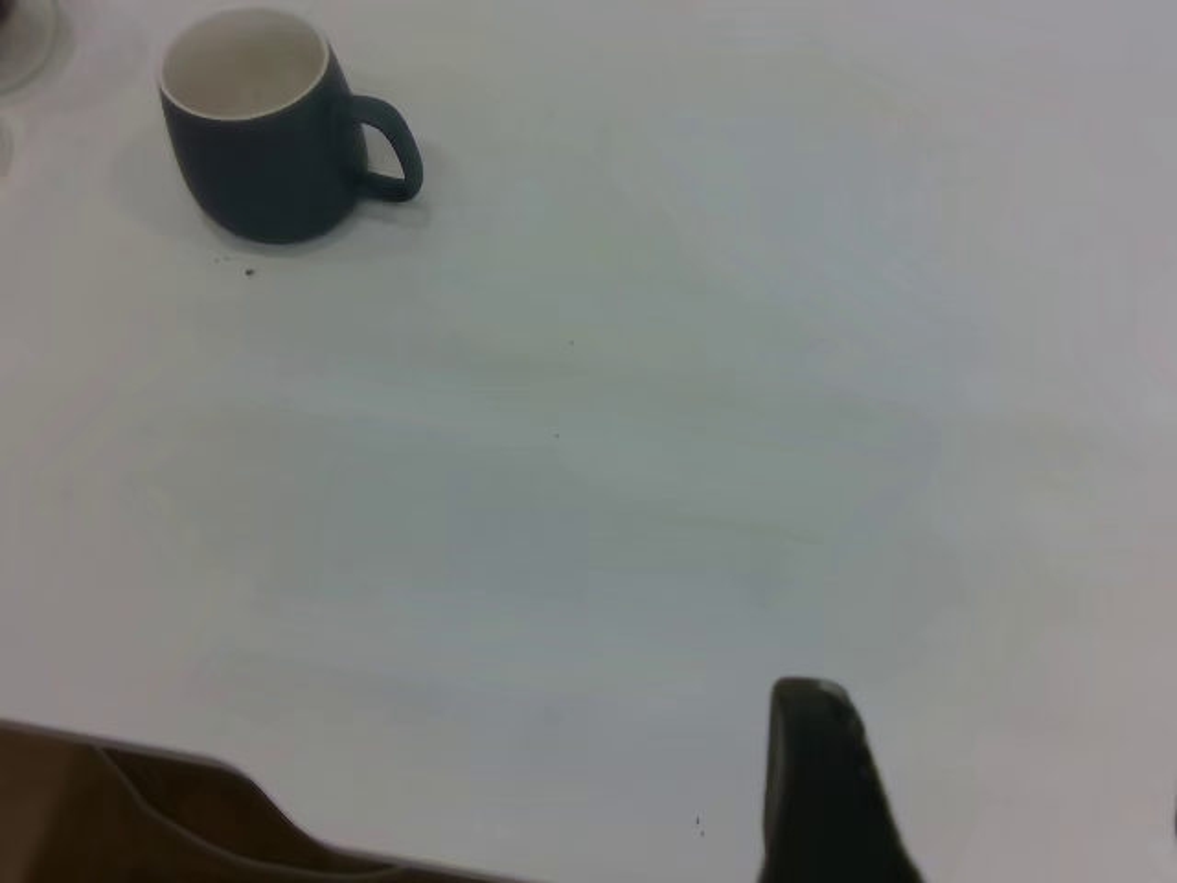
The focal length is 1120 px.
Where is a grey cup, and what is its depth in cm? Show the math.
Location: (258, 157)
Opposite edges: (176, 162), (350, 91)
Size in pixels = √((350 − 176)² + (162 − 91)²) = 188 px
Real size ≈ 9.4 cm
Depth = focal length × real size / size in pixels = 1120 × 9.4 / 188 = 56.0 cm
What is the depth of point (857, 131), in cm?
61.8
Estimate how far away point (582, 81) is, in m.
0.640
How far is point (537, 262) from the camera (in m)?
0.579
